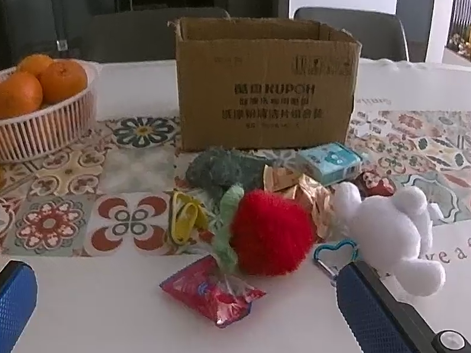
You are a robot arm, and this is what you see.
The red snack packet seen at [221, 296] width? around 3.7 centimeters
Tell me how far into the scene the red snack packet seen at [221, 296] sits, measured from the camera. around 26.6 centimeters
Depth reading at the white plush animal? around 28.4 centimeters
